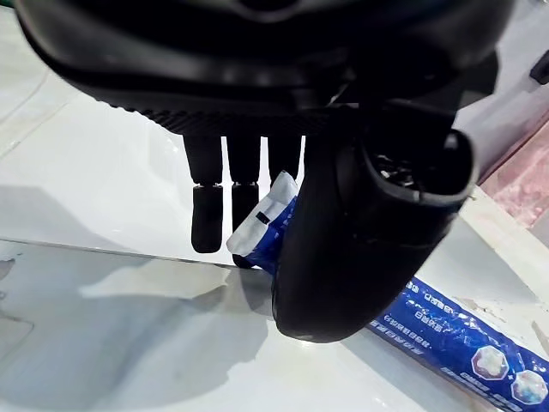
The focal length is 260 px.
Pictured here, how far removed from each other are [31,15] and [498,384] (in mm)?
192

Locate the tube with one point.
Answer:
(455, 336)

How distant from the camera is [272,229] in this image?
12.0cm

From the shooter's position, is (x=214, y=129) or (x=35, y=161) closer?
(x=214, y=129)

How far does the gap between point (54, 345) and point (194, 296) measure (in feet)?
0.174

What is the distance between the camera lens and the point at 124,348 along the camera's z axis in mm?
105

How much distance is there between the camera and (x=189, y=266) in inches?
5.51

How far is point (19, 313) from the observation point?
101mm

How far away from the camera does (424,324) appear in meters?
0.125

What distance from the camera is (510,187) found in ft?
2.309

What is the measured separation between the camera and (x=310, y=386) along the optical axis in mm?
119

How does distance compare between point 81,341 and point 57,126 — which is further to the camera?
point 57,126

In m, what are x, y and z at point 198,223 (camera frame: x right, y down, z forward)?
(-0.048, 0.005, 0.140)

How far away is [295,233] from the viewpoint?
0.214ft

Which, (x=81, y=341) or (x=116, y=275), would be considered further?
(x=116, y=275)

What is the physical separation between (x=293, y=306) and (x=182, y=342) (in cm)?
7.0

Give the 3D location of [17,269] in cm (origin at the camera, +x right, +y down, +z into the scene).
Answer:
(-11.7, 2.4, 11.2)

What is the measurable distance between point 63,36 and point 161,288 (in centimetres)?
11.0
